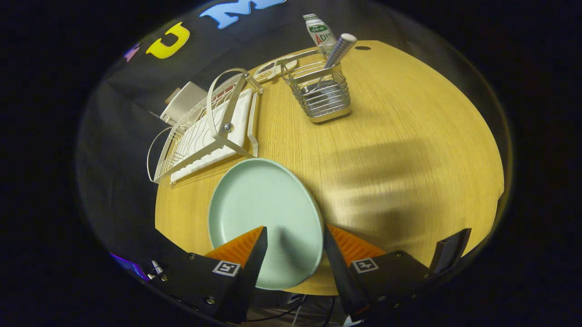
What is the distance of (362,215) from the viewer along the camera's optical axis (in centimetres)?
13.5

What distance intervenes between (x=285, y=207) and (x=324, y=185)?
0.176 feet

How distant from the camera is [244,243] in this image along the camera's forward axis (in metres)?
0.104

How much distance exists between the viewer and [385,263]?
58mm

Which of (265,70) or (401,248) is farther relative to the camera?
(265,70)

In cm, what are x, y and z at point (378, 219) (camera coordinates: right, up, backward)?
(8.3, -5.8, -12.5)

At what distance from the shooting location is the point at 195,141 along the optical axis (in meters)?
0.381

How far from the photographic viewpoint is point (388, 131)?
0.159 meters

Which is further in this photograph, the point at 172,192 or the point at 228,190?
the point at 172,192

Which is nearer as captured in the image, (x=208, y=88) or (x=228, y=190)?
(x=228, y=190)

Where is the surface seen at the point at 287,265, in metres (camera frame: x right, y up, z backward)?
(-0.009, -0.122, -0.133)

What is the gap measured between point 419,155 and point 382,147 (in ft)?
0.165

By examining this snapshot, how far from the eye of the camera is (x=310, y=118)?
20.5 cm

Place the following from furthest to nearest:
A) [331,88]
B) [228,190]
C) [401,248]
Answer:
[228,190] > [331,88] > [401,248]

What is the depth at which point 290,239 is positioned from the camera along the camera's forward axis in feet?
0.489

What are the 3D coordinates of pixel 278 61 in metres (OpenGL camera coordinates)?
(-0.060, 0.433, -0.382)

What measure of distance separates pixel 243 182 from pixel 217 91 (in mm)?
331

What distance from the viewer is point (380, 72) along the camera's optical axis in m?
0.208

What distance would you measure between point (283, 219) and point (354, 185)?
9.2 centimetres

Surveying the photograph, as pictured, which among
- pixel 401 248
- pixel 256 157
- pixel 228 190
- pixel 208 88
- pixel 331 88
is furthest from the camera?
pixel 208 88

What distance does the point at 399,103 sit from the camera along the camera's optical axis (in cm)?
16.5

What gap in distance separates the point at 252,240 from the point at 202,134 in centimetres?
40.7

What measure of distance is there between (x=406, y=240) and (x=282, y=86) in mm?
403
